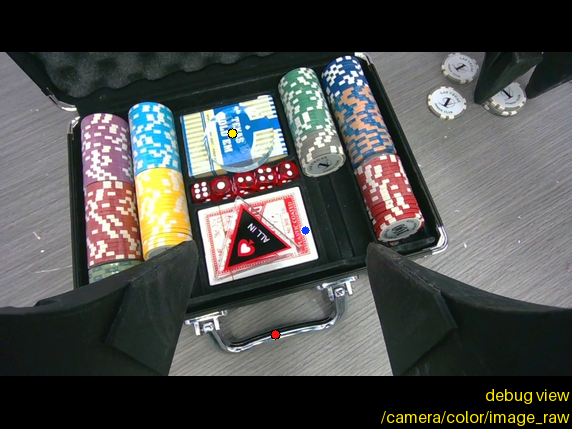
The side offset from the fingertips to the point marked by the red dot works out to 0.005m left.
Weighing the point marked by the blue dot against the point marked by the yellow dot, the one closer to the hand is the point marked by the blue dot.
